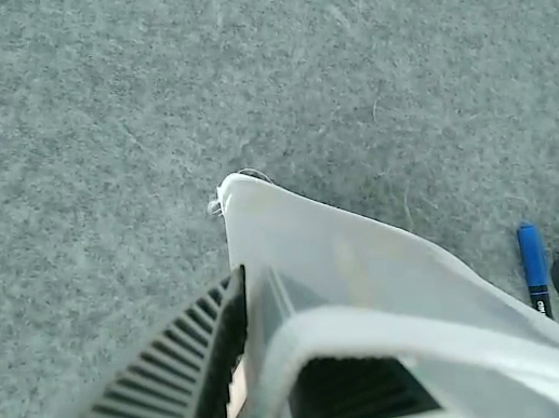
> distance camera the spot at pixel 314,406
9.0 centimetres
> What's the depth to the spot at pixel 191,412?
8.4 centimetres
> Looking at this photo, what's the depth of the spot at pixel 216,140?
29.8 centimetres
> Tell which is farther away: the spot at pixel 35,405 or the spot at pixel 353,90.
The spot at pixel 353,90
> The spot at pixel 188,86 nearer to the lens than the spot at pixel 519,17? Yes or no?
Yes
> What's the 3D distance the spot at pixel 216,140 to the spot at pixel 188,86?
3.8 centimetres
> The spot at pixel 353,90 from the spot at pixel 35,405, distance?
25.9 centimetres
